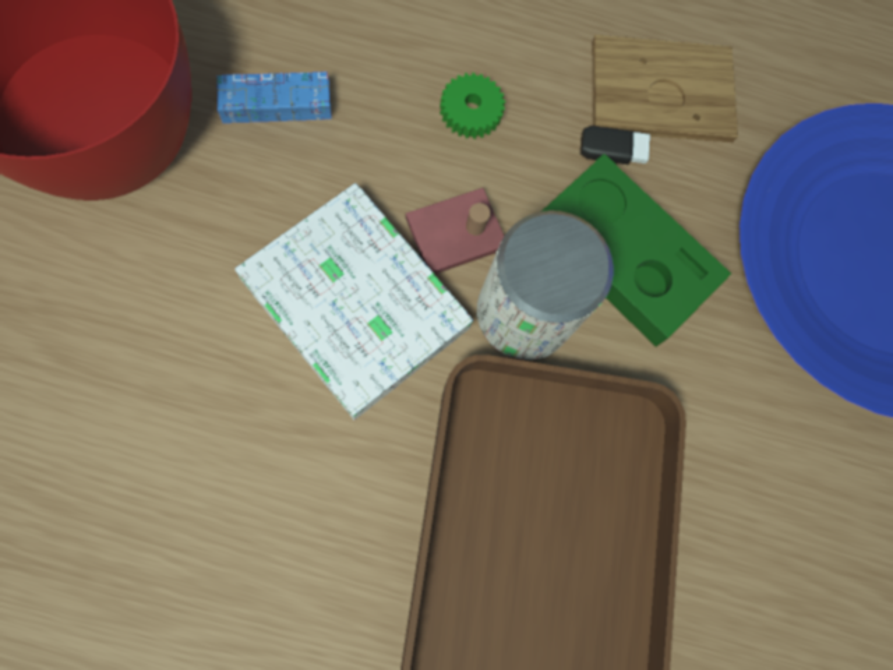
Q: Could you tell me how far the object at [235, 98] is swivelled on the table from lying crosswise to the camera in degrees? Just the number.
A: 5
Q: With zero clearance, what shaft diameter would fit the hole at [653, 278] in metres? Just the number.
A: 0.03
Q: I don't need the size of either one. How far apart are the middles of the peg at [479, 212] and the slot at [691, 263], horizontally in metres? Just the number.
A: 0.16
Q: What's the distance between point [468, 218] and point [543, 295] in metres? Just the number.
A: 0.12
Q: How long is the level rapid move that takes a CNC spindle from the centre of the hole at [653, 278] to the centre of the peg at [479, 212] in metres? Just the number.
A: 0.14
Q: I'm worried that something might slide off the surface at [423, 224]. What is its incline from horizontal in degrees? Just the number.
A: 0
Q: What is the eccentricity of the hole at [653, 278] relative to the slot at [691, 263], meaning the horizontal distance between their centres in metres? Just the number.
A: 0.03
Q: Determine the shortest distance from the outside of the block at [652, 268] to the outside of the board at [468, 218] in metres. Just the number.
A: 0.03
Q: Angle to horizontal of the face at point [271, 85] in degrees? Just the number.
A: 0
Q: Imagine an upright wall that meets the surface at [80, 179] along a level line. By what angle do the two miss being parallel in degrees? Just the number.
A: 6
